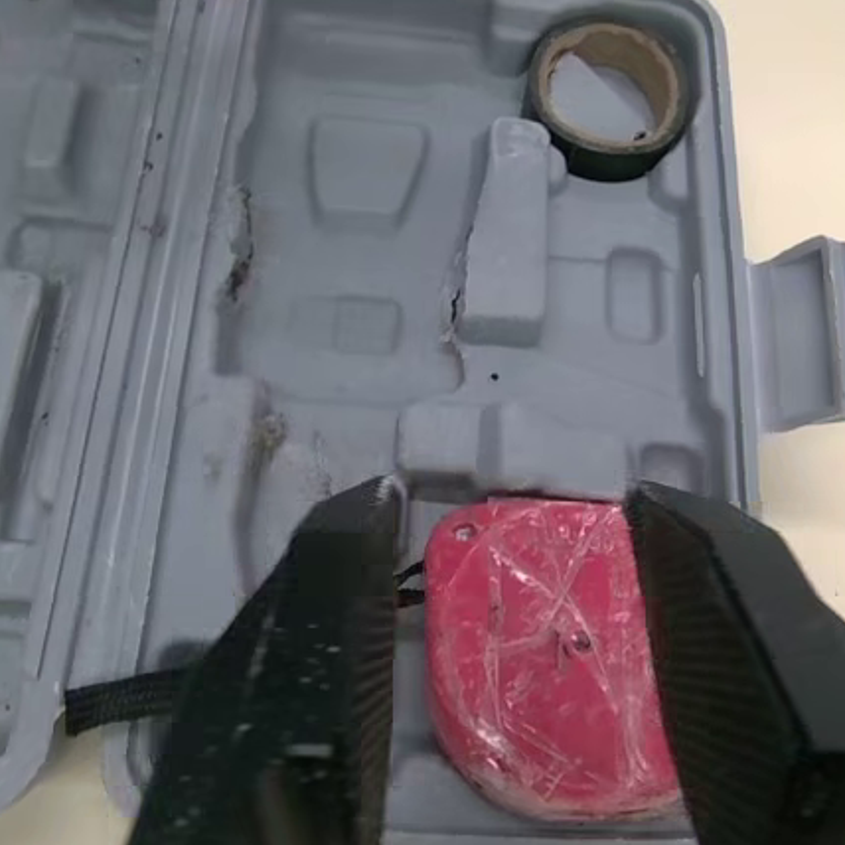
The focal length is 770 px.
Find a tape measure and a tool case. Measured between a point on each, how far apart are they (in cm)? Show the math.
Tape measure: at (553, 656), depth ≈ 14.1 cm
Tool case: at (316, 224), depth ≈ 17.5 cm
Offset in the image plane ≈ 10.2 cm
Depth offset = 17.5 - 14.1 = 3.4 cm
Straight-line distance = √(offset in the image plane² + depth offset²) = √(10.2² + 3.4²) = 10.8 cm
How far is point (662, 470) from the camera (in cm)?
16.5
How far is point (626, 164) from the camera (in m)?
0.184
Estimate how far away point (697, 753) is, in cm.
7.5
